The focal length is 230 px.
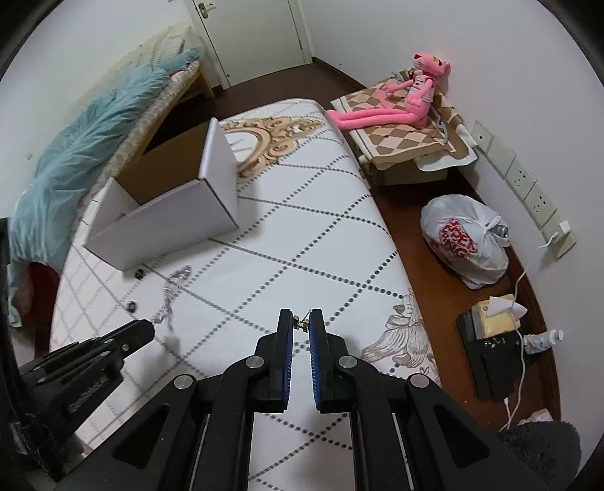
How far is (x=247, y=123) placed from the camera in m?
0.335

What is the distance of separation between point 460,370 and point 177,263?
0.660 m

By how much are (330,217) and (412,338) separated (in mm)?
122

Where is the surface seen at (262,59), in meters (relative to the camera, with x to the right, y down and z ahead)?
(-0.364, -1.894, 1.615)

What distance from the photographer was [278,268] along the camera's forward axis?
0.626 feet

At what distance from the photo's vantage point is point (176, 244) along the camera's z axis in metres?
0.220

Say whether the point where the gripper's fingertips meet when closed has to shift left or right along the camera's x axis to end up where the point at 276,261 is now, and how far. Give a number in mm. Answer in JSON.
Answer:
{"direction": "left", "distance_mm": 21}

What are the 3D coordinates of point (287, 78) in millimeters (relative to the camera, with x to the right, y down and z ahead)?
(-109, -1539, 1580)

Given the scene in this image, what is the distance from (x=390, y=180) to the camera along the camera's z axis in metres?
0.642

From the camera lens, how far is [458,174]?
672mm

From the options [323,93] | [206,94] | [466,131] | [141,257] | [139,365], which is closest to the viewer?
[139,365]

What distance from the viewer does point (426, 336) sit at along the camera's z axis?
0.143 meters

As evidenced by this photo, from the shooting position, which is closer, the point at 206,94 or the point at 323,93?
the point at 323,93

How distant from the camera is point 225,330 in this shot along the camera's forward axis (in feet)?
0.569

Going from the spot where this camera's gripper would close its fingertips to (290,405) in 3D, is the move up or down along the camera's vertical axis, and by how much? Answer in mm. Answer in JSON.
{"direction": "down", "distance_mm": 65}

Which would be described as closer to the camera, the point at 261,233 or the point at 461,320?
the point at 261,233

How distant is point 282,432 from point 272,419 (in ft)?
0.040

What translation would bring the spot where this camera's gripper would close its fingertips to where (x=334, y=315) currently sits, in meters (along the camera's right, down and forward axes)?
(0.023, 0.006, 0.033)

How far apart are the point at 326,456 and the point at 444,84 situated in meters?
0.909

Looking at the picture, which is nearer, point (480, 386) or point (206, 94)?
point (480, 386)

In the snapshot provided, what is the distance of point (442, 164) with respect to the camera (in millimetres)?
523

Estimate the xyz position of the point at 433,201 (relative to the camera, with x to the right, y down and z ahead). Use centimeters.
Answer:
(39.8, -16.6, 60.1)

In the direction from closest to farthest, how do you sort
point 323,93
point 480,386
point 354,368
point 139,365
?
point 354,368
point 139,365
point 480,386
point 323,93

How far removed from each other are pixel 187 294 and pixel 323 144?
22.7 cm

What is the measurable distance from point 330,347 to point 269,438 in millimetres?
104

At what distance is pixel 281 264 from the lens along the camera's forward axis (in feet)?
0.629

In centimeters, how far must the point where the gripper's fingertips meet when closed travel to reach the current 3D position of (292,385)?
5.5
